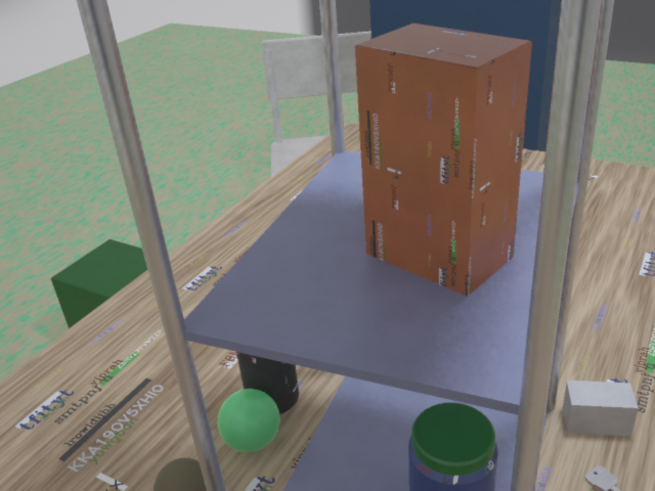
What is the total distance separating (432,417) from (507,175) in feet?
0.719

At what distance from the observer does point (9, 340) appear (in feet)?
8.031

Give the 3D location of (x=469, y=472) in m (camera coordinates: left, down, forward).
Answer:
(-0.110, 0.175, 0.515)

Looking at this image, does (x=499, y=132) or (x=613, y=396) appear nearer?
(x=499, y=132)

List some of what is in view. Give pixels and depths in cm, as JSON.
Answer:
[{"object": "ball", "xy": [248, 420], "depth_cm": 69.7}, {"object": "key", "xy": [602, 479], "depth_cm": 66.2}, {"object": "jar", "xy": [452, 450], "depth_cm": 52.1}, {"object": "block", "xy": [600, 407], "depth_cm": 69.4}]

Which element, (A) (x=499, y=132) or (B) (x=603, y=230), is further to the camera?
(B) (x=603, y=230)

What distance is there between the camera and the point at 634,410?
68.9cm

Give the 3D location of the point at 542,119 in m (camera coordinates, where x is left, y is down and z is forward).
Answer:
(-0.568, -0.333, 1.750)

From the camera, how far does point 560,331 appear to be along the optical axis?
0.686 m

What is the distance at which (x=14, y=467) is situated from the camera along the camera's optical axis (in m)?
0.744

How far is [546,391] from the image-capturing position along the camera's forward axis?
0.356 metres

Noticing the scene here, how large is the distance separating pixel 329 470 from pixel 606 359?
0.371 metres

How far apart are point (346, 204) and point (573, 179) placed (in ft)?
1.025

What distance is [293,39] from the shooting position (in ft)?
7.987

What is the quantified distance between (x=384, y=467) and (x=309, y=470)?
78mm

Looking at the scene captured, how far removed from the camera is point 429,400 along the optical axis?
30.18 inches

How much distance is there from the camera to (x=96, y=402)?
820 millimetres
